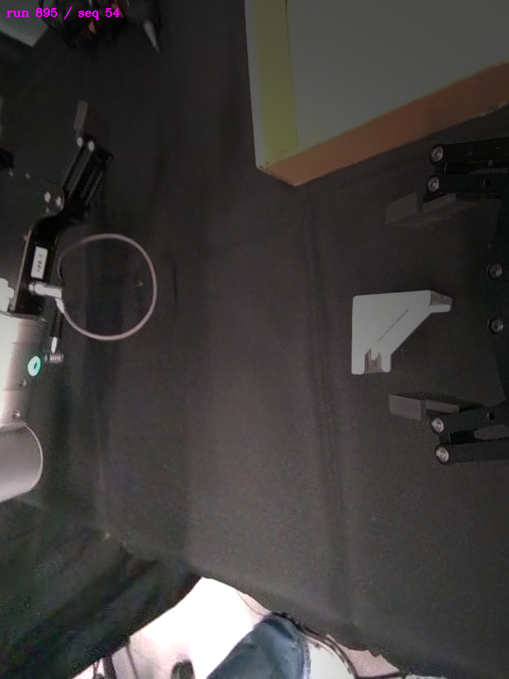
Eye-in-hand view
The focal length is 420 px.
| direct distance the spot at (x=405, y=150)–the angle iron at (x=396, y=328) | 101 mm |
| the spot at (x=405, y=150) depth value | 232 mm |
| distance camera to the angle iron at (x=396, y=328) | 221 mm |
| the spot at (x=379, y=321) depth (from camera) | 204 mm |
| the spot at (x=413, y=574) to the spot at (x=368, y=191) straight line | 218 mm |
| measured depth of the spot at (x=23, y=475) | 302 mm |
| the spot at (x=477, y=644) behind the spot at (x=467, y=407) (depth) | 78 mm |
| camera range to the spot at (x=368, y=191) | 246 mm |
